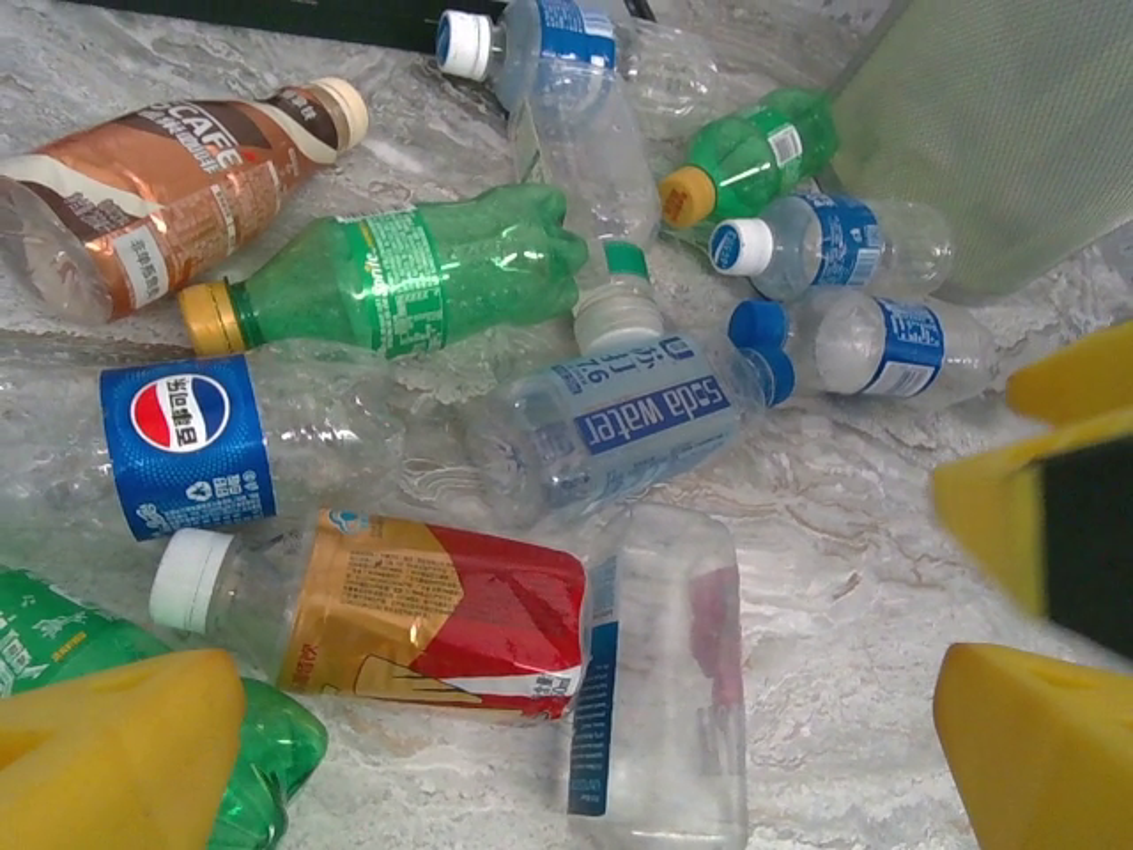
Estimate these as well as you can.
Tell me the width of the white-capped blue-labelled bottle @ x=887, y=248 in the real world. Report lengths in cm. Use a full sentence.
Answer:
Edge to edge, the white-capped blue-labelled bottle @ x=887, y=248 spans 5.1cm.
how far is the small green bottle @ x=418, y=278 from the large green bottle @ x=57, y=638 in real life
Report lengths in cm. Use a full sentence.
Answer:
distance from the large green bottle @ x=57, y=638 to the small green bottle @ x=418, y=278 is roughly 15.9cm
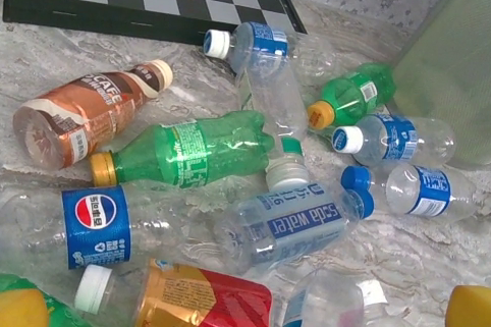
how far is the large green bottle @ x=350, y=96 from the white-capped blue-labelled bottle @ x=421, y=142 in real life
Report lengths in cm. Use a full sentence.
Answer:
distance from the white-capped blue-labelled bottle @ x=421, y=142 to the large green bottle @ x=350, y=96 is roughly 9.9cm
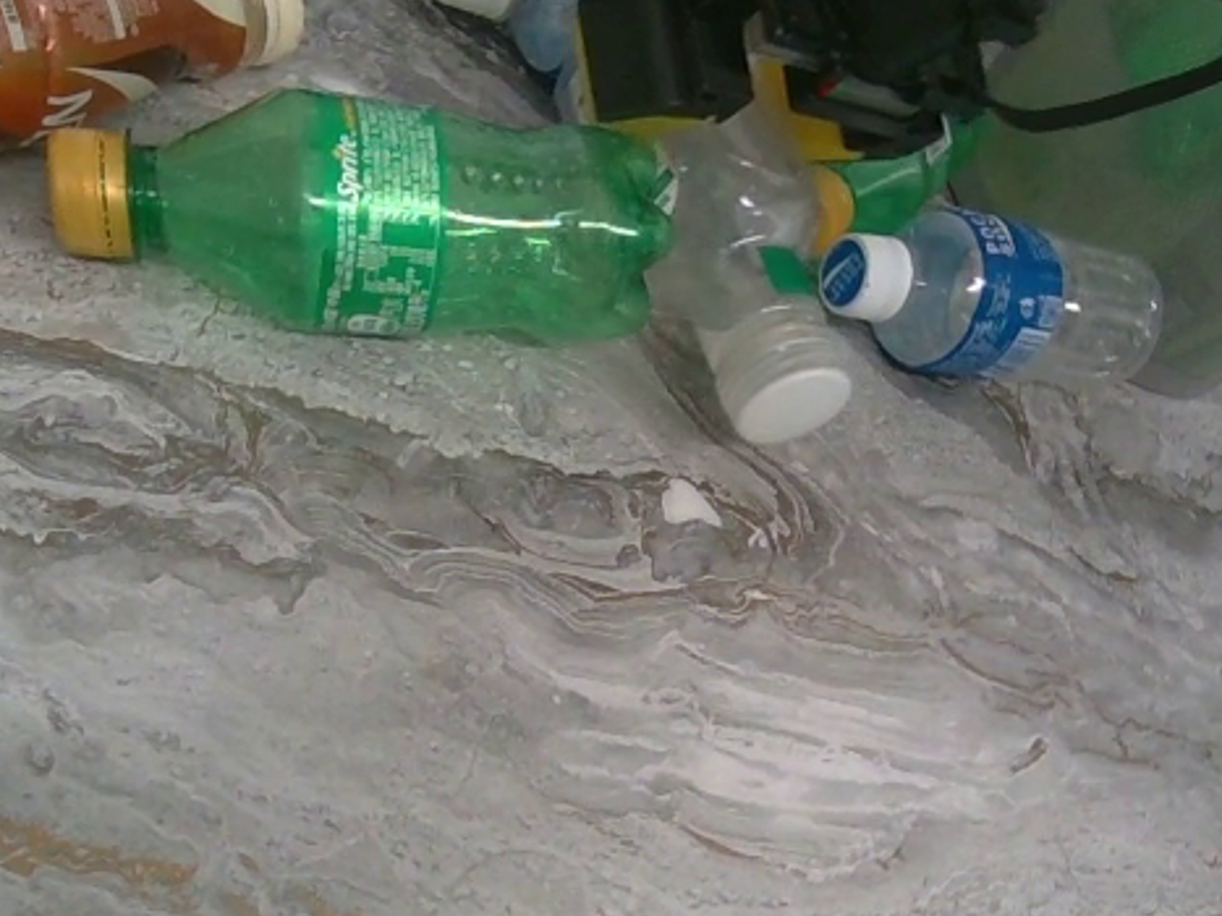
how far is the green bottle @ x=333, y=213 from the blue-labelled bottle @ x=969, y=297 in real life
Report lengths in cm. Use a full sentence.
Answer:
distance from the blue-labelled bottle @ x=969, y=297 to the green bottle @ x=333, y=213 is roughly 23.7cm
